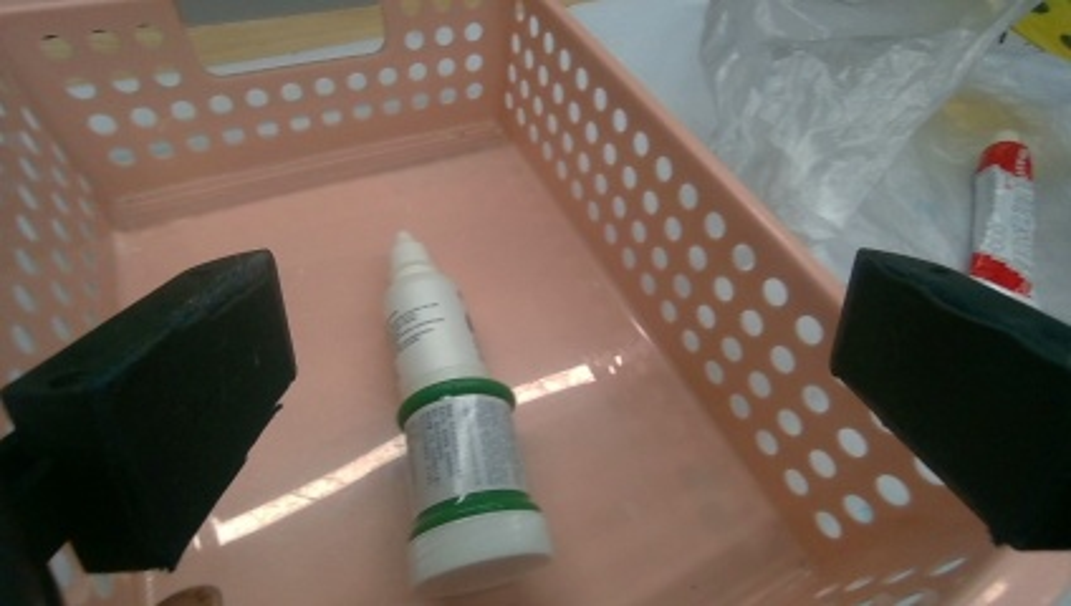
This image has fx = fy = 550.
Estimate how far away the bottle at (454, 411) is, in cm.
17.4
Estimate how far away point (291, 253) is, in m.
0.240
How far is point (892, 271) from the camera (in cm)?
7.2
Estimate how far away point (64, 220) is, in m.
0.202
